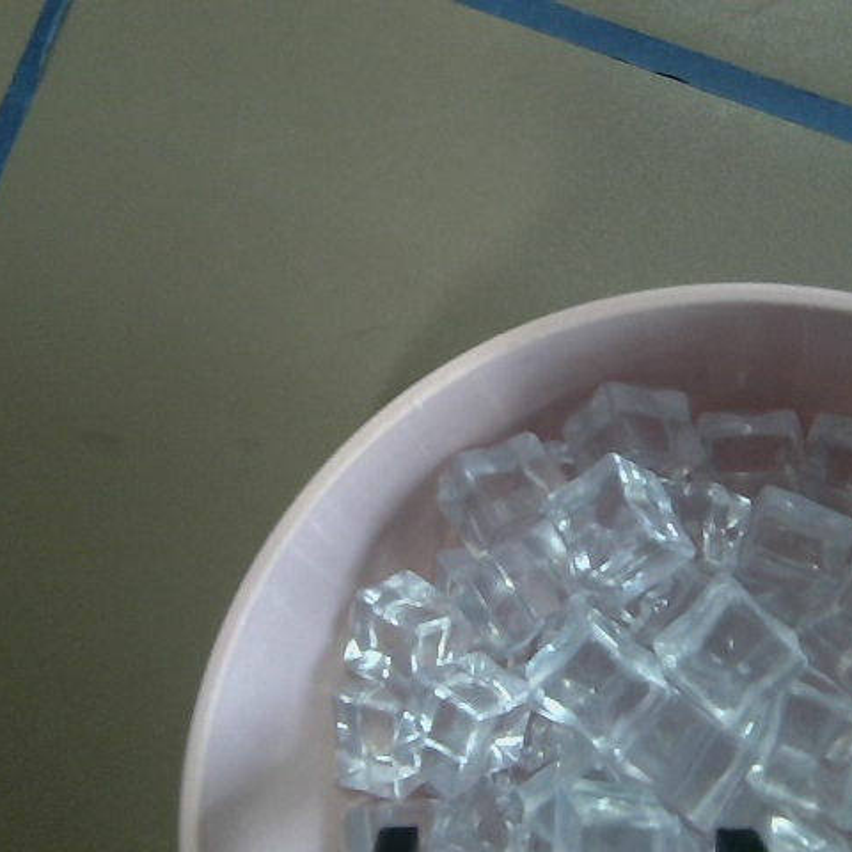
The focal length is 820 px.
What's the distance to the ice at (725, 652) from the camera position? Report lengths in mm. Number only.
181

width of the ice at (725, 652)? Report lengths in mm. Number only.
25

